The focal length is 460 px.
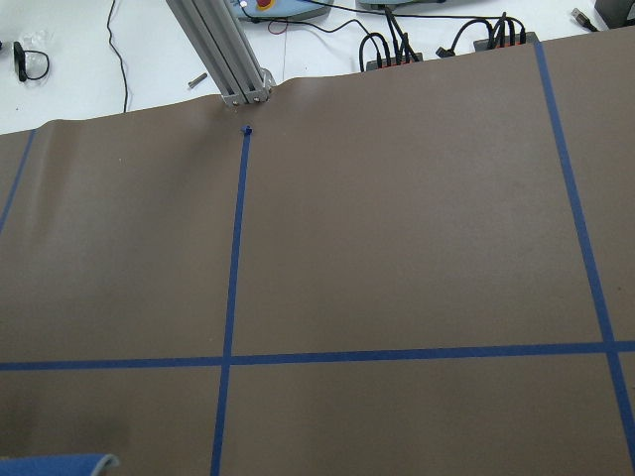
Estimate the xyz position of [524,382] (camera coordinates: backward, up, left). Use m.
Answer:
(-0.440, -0.140, -0.197)

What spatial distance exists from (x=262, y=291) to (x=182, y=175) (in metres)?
0.229

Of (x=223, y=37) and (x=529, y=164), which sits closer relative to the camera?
(x=529, y=164)

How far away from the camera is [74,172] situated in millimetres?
716

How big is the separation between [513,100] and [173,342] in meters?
0.514

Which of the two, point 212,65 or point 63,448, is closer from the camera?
point 63,448

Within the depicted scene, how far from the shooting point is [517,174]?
53.2 cm

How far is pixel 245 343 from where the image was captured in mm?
527

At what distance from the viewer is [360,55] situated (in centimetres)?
76.9

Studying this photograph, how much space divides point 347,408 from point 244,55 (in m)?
0.450

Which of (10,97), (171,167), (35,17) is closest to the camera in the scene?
(171,167)

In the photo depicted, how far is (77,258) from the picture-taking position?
0.641 metres

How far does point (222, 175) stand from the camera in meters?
0.641

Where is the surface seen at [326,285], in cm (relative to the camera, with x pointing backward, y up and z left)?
(-53.2, -5.6, -1.0)

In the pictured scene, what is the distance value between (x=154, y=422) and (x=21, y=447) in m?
0.176

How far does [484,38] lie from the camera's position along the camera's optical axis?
2.427 ft

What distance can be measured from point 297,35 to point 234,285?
54.6 centimetres

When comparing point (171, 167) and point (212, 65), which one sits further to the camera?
point (171, 167)

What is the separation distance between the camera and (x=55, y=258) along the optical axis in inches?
25.66

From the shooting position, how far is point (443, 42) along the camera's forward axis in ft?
2.589

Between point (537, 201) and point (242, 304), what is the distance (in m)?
0.358

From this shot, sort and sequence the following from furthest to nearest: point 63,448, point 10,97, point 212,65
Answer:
point 10,97 → point 212,65 → point 63,448

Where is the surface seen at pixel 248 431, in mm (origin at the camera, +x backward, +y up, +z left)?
(-484, -206, 74)
